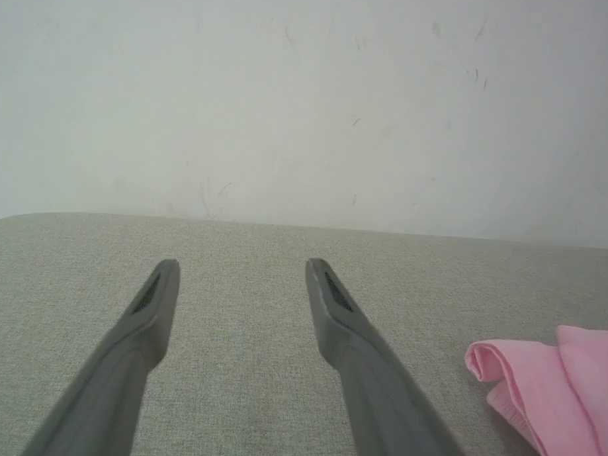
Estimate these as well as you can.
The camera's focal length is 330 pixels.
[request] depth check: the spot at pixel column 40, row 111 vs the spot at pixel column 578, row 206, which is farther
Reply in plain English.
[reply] It would be the spot at pixel column 578, row 206.
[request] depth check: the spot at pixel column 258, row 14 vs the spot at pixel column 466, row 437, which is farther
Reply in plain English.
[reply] It would be the spot at pixel column 258, row 14.
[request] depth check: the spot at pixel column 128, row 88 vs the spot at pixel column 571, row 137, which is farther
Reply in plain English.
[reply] It would be the spot at pixel column 571, row 137.
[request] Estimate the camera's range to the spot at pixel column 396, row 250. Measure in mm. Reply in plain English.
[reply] The camera is 415 mm from the spot at pixel column 396, row 250.
